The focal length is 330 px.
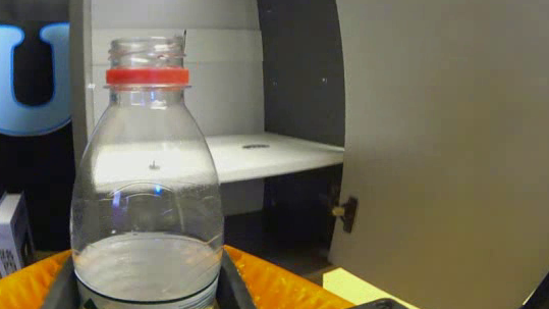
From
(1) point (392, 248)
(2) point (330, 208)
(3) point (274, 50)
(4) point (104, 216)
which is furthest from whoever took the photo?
(3) point (274, 50)

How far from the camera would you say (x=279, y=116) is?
24.04 inches

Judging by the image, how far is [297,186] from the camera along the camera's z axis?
1.841 feet

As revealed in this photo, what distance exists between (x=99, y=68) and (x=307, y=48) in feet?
1.17

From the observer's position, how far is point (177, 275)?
9.9 cm

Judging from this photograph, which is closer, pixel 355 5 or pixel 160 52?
pixel 160 52

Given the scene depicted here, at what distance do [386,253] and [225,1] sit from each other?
57.0 centimetres

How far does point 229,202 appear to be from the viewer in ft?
2.10

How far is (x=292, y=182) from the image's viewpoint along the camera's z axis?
1.892 ft

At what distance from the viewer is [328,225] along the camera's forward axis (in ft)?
1.62

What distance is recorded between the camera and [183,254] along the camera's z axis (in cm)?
10.0

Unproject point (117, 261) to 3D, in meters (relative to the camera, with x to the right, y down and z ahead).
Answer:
(-0.047, 0.042, 0.092)

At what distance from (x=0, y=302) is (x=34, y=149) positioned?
0.66 meters

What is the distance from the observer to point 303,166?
1.345 feet

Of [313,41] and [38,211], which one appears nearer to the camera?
[313,41]

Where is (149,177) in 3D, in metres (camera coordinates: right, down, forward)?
(-0.038, 0.009, 0.094)

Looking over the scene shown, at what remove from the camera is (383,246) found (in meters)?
0.39

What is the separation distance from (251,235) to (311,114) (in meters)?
0.26

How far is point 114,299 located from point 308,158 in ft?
1.11

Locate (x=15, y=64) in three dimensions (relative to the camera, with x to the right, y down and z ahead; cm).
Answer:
(-54.0, -20.7, 50.3)

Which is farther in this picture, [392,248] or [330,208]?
[330,208]

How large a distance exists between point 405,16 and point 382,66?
0.07 m

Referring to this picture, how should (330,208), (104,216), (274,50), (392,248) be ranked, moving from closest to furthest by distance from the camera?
(104,216), (392,248), (330,208), (274,50)
